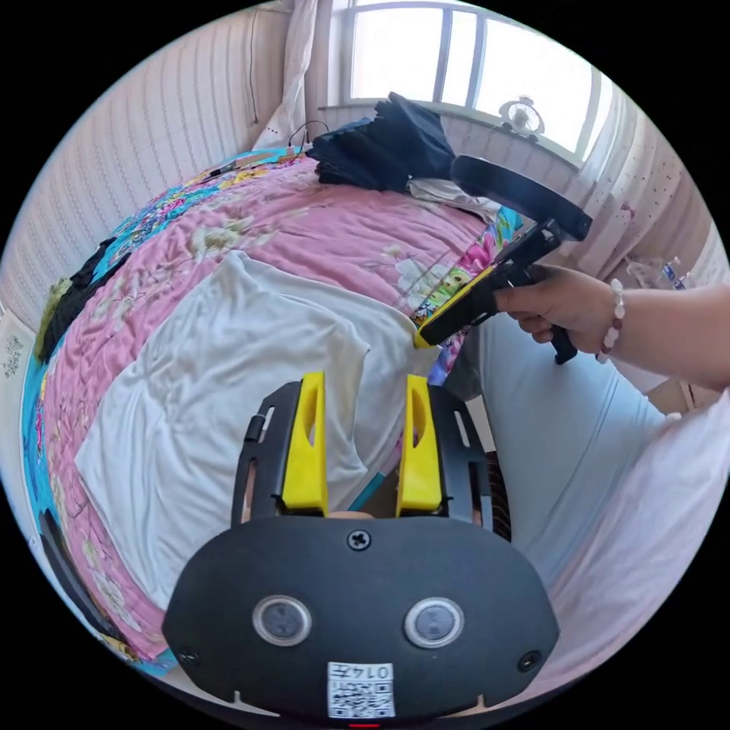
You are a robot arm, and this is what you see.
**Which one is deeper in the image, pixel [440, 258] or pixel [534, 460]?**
pixel [440, 258]

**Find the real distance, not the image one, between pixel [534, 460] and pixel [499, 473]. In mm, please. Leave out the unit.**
82

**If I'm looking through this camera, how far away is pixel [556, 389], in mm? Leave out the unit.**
180

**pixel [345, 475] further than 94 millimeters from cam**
yep

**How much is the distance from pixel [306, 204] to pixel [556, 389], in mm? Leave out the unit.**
595

